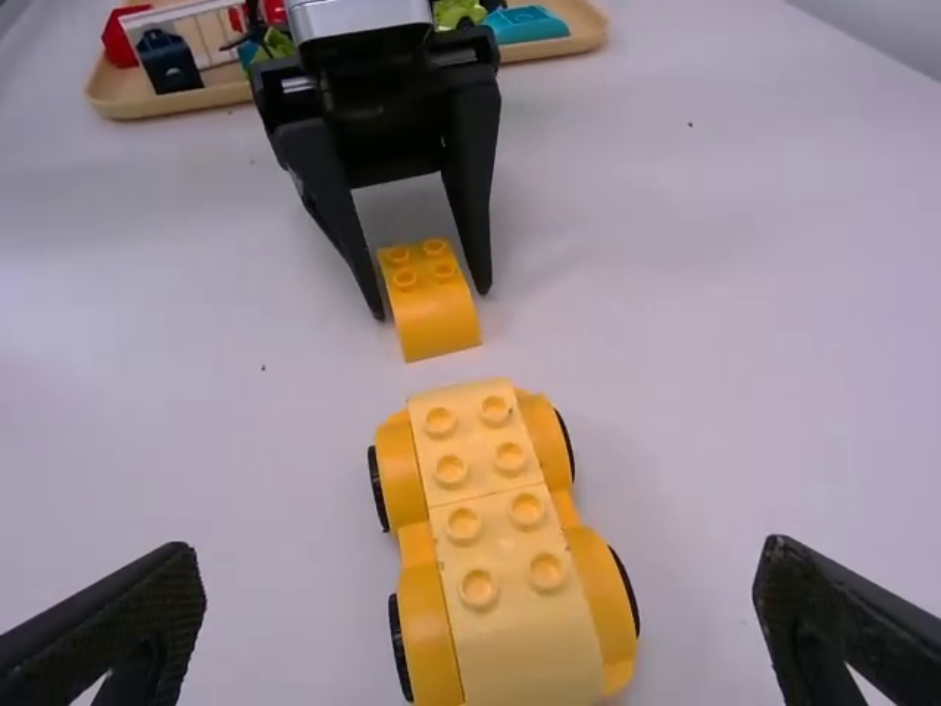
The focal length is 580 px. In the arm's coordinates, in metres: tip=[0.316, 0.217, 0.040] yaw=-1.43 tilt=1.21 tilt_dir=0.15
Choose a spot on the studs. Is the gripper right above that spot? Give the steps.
Studs: pixel (478, 587)
Going straight down, the gripper lands at: (483, 653)
Error right in the image ≈ -0.001 m
Error up in the image ≈ 0.013 m
Image right, in the arm's axes = (cos(yaw), sin(yaw)) = (cos(-1.43), sin(-1.43)) = (0.140, -0.990)
Image up, in the arm's axes = (-sin(yaw), cos(yaw)) = (0.990, 0.140)
Move = error right × image right + error up × image up = -0.001 × (0.140, -0.990) + 0.013 × (0.990, 0.140) = (0.013, 0.003) m
New position = tip + move = (0.316, 0.217) + (0.013, 0.003) = (0.329, 0.220) m
Length of the move = √(0.013² + 0.003²) = 0.013 m
Lined up (within 0.02 m)? 0.013 < 0.02, so yes
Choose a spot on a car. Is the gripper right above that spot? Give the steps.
Car: pixel (493, 515)
Going straight down, the gripper lands at: (483, 653)
Error right in the image ≈ 0.002 m
Error up in the image ≈ 0.031 m
Image right, in the arm's axes = (cos(yaw), sin(yaw)) = (cos(-1.43), sin(-1.43)) = (0.140, -0.990)
Image up, in the arm's axes = (-sin(yaw), cos(yaw)) = (0.990, 0.140)
Move = error right × image right + error up × image up = 0.002 × (0.140, -0.990) + 0.031 × (0.990, 0.140) = (0.031, 0.002) m
New position = tip + move = (0.316, 0.217) + (0.031, 0.002) = (0.347, 0.219) m
Length of the move = √(0.031² + 0.002²) = 0.031 m
Lined up (within 0.02 m)? 0.031 ≥ 0.02, so no
